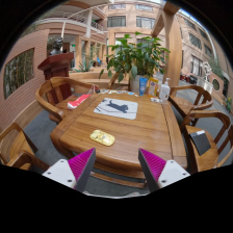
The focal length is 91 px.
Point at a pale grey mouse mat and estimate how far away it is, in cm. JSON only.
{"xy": [110, 111], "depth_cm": 55.6}
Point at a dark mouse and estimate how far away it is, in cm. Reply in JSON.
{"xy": [121, 106], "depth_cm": 60.6}
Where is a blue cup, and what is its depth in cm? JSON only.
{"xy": [143, 84], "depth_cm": 71.9}
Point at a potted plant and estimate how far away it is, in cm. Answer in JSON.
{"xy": [135, 52], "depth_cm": 95.3}
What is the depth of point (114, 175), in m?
0.706
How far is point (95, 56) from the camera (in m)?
5.185
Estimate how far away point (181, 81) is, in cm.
458.4
